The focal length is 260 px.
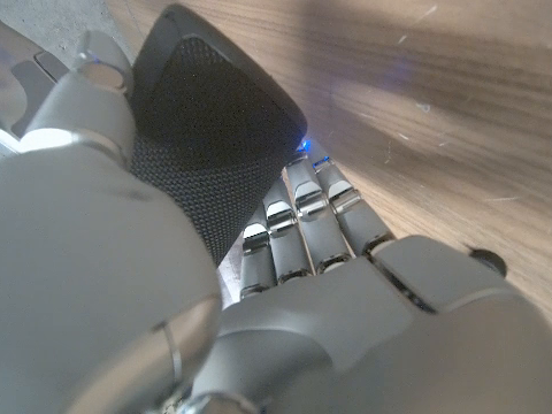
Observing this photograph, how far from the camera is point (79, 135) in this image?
66 mm

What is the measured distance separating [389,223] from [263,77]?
168 millimetres

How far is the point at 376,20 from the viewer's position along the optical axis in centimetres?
13.8

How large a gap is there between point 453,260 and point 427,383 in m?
0.033

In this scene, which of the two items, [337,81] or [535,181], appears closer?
[535,181]

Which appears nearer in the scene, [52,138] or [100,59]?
[52,138]

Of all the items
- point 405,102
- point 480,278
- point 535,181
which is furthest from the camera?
point 405,102

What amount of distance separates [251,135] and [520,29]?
11.0 cm

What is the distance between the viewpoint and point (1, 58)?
0.221 meters

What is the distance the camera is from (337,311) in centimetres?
6.2

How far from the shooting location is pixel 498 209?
0.451 feet

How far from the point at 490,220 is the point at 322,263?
0.119 metres

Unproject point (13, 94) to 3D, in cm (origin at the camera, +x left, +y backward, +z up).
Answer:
(21.4, -22.2, 8.4)

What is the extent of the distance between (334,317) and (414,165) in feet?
0.463

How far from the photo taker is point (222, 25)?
0.891 feet

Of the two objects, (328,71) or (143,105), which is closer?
(143,105)

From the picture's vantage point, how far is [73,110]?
0.229 feet

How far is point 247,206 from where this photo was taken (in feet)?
0.414

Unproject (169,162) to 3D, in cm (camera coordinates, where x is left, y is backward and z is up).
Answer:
(4.3, -10.8, 1.7)

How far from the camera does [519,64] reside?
3.97 inches

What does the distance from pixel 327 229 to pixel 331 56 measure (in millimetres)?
127

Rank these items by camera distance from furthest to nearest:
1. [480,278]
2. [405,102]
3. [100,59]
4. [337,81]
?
[337,81], [405,102], [100,59], [480,278]

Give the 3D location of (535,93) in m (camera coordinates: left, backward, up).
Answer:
(-0.106, -0.101, 0.042)
